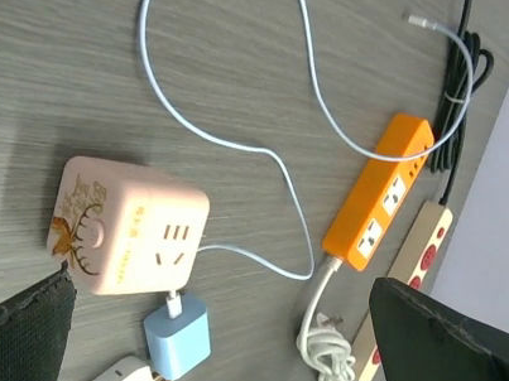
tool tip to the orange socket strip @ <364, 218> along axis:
0.216 m
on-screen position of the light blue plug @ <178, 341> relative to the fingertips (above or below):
Below
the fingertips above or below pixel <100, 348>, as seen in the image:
Above
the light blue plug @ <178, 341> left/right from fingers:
Left by 0.035 m
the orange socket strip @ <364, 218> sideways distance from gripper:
Right by 0.124 m
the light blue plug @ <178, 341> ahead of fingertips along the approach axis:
0.068 m
